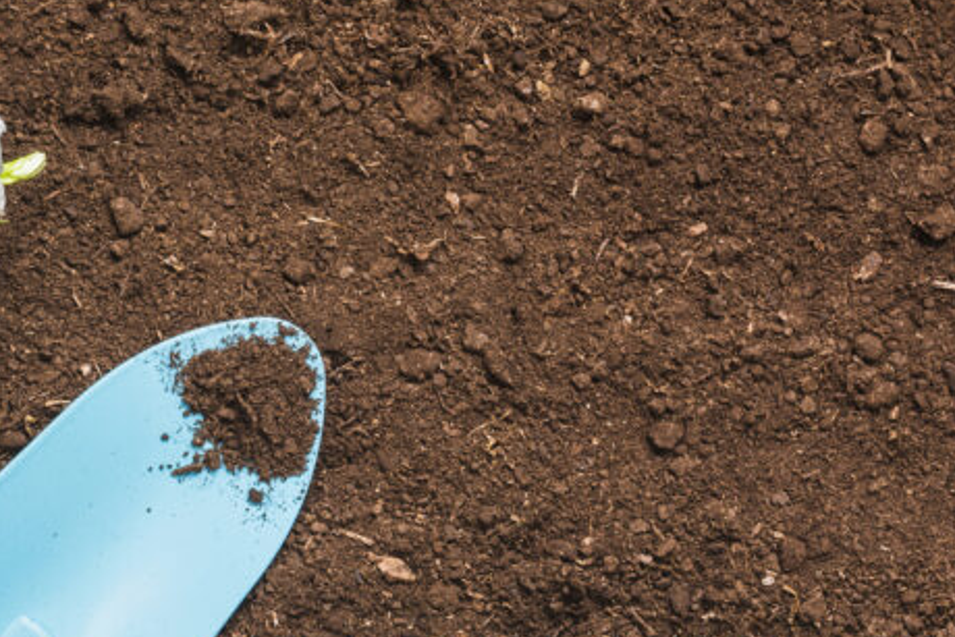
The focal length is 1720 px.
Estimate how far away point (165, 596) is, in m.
0.59
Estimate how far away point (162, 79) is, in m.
0.60
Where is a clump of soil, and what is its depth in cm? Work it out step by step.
Position in the image: (252, 409)
Opposite edges: (237, 343), (268, 480)
Apparent size = sqrt((268 - 237)^2 + (480 - 343)^2) = 140 px
Real size: about 4.8 cm
Distance = focal length * real size / apparent size = 1720 * 4.8 / 140 = 59.0 cm
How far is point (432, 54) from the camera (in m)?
0.60
